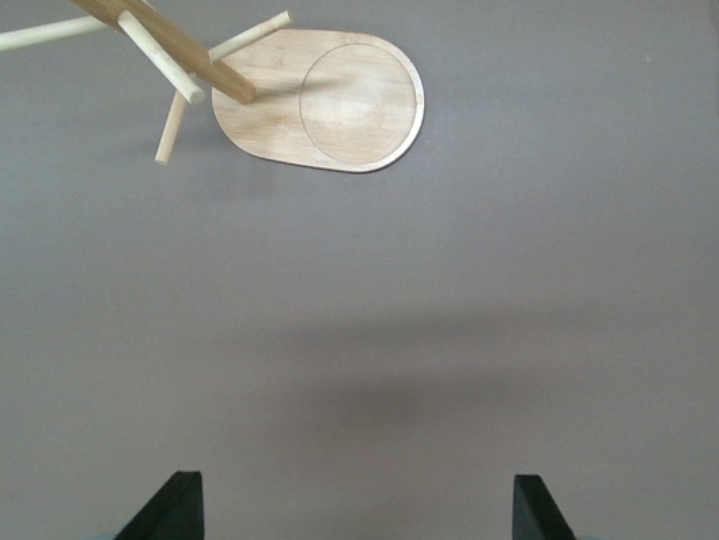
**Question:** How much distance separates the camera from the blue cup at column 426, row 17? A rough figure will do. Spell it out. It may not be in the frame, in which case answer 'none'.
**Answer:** none

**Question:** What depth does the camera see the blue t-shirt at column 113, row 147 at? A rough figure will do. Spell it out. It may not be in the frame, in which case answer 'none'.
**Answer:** none

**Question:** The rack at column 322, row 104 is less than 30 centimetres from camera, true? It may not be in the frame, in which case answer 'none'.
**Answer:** no

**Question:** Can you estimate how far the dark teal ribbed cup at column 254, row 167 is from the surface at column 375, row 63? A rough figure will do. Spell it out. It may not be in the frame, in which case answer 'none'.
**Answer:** none

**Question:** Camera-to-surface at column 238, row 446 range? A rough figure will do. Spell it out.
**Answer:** sixty-one centimetres

